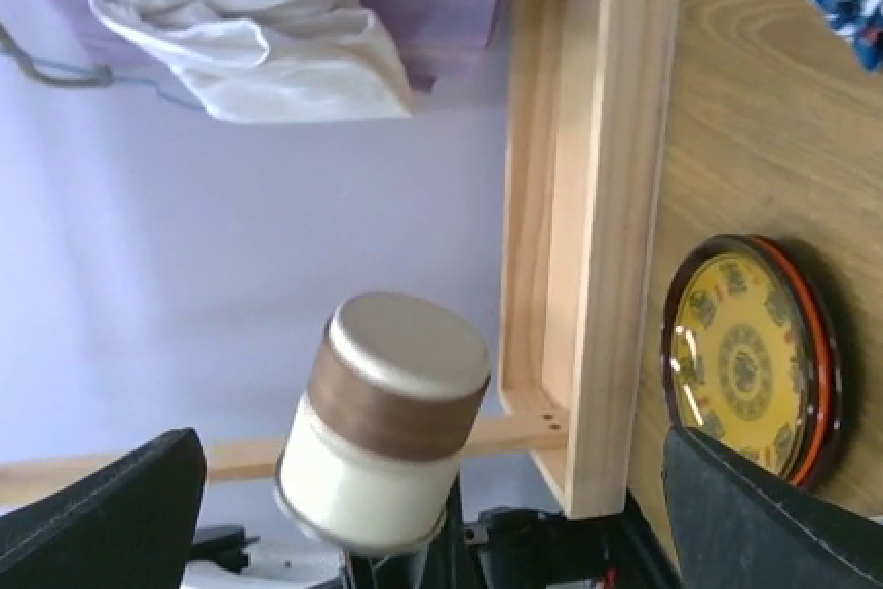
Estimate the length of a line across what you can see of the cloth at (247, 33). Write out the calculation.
True size ≈ 16.8 cm
Edges: (123, 38), (383, 29)
Apparent size = √((383 - 123)² + (38 - 29)²) = 260 px
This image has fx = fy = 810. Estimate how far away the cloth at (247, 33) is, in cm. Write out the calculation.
Depth = focal length · true size / apparent size = 810 · 16.8 / 260 = 52.3 cm
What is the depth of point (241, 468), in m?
0.725
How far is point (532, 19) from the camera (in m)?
0.748
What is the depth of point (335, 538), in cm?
32.2
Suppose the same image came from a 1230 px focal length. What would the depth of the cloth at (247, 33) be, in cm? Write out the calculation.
Depth = focal length · true size / apparent size = 1230 · 16.8 / 260 = 79.5 cm
